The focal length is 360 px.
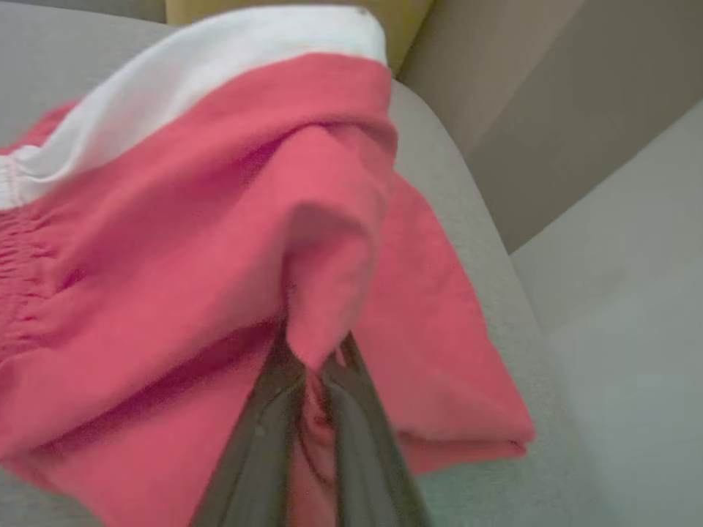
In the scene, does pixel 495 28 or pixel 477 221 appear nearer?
pixel 477 221

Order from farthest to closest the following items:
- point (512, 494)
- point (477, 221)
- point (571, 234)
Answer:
point (571, 234)
point (477, 221)
point (512, 494)

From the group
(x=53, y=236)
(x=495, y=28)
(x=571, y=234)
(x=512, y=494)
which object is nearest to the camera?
(x=53, y=236)

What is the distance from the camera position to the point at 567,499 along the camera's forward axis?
204 mm

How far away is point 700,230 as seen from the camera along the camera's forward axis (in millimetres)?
436

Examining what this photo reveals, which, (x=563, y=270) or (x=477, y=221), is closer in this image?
(x=477, y=221)

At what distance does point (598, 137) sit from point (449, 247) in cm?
31.9

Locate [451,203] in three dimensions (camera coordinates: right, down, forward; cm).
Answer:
(8.3, -5.0, 32.2)

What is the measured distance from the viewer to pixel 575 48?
344 mm

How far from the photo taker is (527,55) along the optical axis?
37.1cm

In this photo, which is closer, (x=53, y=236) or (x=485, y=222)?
(x=53, y=236)

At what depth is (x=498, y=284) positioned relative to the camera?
28.7 cm

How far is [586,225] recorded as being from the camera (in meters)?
0.553

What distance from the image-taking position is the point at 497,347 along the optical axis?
0.246 m

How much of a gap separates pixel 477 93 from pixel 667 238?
0.290m

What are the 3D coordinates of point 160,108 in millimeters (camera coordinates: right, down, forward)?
(-57, -47, 105)

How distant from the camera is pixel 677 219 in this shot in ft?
1.504

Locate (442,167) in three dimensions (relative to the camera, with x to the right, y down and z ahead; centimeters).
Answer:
(8.2, -8.8, 35.0)

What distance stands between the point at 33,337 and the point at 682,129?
0.627 meters

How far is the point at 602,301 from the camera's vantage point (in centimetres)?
52.8

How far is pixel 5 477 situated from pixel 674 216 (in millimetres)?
634

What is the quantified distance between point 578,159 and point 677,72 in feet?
0.385

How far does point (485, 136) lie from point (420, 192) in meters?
0.160
